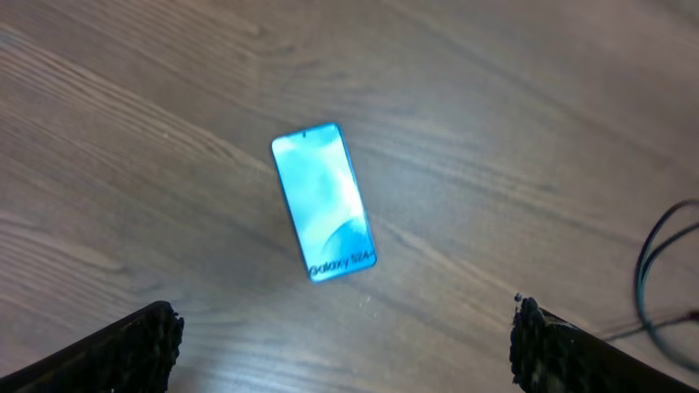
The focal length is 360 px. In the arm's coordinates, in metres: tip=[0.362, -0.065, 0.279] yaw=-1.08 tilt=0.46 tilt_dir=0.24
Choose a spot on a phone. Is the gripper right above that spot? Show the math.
Phone: pixel (309, 152)
Going straight down, the gripper lands at: (316, 226)
Offset right in the image ≈ -0.009 m
Offset up in the image ≈ 0.077 m
Image right, in the arm's axes = (cos(yaw), sin(yaw)) = (cos(-1.08), sin(-1.08)) = (0.471, -0.882)
Image up, in the arm's axes = (-sin(yaw), cos(yaw)) = (0.882, 0.471)
Move = offset right * image right + offset up * image up = -0.009 * (0.471, -0.882) + 0.077 * (0.882, 0.471) = (0.064, 0.044) m
New position = tip + move = (0.362, -0.065) + (0.064, 0.044) = (0.426, -0.021) m
Distance to move = sqrt(0.064^2 + 0.044^2) = 0.078 m
Lined up (within 0.02 m)? 0.078 >= 0.02, so no
